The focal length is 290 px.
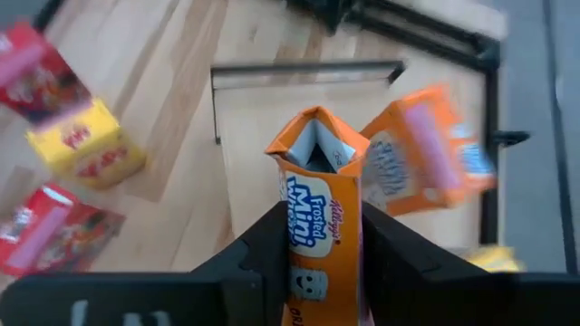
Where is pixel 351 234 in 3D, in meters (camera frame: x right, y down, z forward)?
(0.016, 0.019, 0.081)

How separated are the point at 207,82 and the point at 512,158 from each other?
70.78 inches

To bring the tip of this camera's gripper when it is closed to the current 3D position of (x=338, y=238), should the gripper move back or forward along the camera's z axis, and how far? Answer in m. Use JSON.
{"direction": "back", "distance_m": 0.027}

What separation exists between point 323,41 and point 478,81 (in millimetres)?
318

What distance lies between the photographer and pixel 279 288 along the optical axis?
77 millimetres

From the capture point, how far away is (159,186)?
0.392 metres

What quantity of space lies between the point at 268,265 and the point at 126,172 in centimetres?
37.0

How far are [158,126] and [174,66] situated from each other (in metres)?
0.099

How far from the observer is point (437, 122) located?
178 mm

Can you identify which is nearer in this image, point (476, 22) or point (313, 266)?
point (313, 266)

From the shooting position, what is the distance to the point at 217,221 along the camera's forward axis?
1.299 feet

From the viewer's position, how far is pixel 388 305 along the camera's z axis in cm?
7.8

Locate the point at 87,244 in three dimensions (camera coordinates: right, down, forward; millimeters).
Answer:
(-221, 85, 311)

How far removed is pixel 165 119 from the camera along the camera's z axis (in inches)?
16.49

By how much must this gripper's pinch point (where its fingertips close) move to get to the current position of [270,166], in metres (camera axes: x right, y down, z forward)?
(-0.032, -0.017, 0.175)

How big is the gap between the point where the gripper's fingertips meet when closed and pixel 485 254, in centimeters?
12.7

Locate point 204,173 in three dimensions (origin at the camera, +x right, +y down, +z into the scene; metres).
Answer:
(-0.124, 0.012, 0.409)

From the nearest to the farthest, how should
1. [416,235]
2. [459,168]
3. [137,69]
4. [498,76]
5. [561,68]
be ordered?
[416,235], [459,168], [137,69], [498,76], [561,68]

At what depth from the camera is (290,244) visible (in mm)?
86

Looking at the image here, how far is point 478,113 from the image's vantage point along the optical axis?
54.1 centimetres

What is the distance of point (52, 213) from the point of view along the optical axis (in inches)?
9.88

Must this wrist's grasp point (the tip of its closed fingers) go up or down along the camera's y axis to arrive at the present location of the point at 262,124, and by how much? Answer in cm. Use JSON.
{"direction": "up", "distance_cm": 5.9}

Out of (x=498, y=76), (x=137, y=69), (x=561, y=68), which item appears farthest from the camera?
(x=561, y=68)

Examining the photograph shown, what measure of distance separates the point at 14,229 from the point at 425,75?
605 mm

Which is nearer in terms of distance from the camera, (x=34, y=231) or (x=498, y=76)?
(x=34, y=231)

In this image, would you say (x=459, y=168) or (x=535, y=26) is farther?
(x=535, y=26)

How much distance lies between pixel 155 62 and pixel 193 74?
5.8 cm
